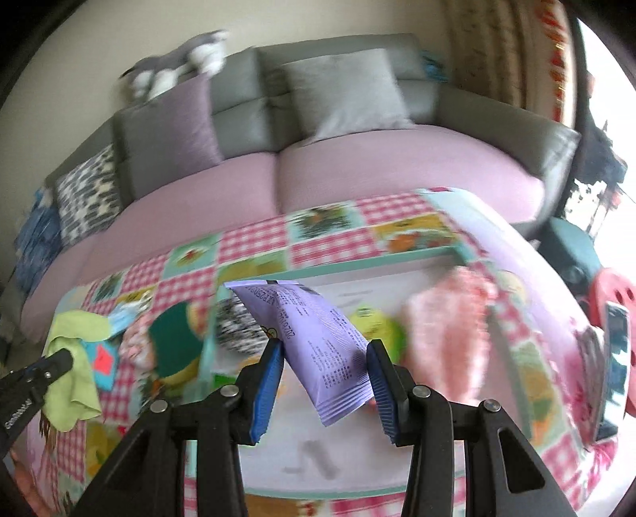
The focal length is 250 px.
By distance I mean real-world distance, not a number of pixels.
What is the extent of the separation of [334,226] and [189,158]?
67.5 centimetres

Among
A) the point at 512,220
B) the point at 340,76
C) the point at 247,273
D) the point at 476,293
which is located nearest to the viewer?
the point at 476,293

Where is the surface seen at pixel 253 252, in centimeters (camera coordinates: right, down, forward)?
(-10.7, -4.3, 36.7)

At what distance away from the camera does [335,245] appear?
13.59 inches

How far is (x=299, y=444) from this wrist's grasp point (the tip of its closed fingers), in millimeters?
118

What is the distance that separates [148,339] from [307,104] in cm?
82.1

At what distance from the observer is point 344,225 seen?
372 mm

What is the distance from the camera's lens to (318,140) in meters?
0.719

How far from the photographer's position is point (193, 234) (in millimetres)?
457

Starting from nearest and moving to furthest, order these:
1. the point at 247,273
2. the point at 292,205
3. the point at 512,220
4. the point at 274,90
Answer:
the point at 247,273 → the point at 292,205 → the point at 512,220 → the point at 274,90

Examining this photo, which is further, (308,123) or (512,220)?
(308,123)

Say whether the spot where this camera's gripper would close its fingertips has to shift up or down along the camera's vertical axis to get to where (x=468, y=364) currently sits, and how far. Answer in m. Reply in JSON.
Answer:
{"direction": "down", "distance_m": 0.027}

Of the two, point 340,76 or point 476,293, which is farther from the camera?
point 340,76

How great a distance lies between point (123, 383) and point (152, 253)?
1.021ft

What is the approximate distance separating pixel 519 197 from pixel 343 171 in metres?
0.511

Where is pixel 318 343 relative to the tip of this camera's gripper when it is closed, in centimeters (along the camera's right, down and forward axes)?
(-0.3, -0.7, -1.8)

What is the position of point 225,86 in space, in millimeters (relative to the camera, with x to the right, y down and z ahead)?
(-397, -797, 712)

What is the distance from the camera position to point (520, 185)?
0.487 meters

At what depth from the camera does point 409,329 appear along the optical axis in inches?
7.71

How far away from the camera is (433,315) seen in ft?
0.637

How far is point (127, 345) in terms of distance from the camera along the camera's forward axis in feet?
0.837

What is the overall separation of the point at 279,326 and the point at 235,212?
43.8 cm

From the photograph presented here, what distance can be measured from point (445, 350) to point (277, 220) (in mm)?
338

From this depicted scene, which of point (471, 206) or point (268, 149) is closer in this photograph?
point (471, 206)

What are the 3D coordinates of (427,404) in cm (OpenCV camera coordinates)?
(3.4, 4.0, 6.6)

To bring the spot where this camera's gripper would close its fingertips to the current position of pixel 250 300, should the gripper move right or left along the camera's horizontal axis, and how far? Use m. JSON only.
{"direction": "left", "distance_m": 0.040}

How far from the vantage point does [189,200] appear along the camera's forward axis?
0.575 meters
